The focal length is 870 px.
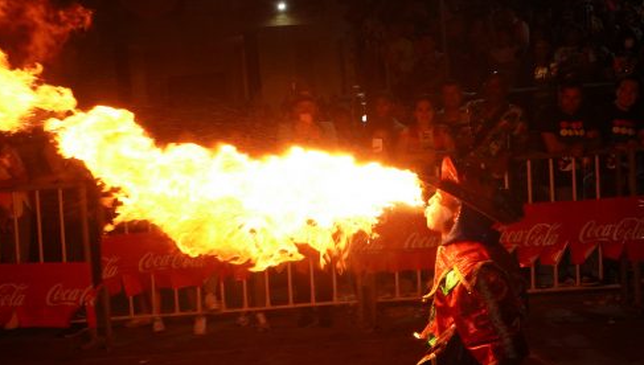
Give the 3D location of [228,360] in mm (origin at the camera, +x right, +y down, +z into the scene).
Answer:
(-720, 1362, 6678)

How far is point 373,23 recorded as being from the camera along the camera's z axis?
42.7 ft

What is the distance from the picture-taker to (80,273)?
720cm

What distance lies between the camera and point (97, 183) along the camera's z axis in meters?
7.28

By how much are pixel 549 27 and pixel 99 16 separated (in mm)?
7757

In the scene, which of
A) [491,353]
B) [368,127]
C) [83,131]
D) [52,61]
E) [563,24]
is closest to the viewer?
[491,353]

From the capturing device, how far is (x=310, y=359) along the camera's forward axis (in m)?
6.61

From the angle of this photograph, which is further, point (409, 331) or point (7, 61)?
point (409, 331)

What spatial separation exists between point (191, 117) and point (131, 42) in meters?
2.41

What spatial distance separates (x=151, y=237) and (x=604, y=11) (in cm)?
779

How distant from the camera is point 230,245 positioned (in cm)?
481

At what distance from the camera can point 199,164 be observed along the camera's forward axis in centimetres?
480

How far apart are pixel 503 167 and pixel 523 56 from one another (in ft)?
16.5

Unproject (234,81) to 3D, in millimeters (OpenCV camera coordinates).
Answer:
(-1678, -1944, 16704)

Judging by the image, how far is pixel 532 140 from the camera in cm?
856

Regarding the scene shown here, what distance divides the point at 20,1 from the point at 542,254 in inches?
190

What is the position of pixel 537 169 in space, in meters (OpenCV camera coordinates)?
(1.99, -0.12, 8.15)

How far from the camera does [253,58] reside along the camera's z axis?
1623 centimetres

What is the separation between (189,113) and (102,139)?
10000mm

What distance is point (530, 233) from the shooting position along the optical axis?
296 inches

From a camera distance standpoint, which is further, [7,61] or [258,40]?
[258,40]

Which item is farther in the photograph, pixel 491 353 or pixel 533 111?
pixel 533 111

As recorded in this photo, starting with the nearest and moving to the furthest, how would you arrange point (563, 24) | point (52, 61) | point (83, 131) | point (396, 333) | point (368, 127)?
point (83, 131) → point (396, 333) → point (368, 127) → point (563, 24) → point (52, 61)
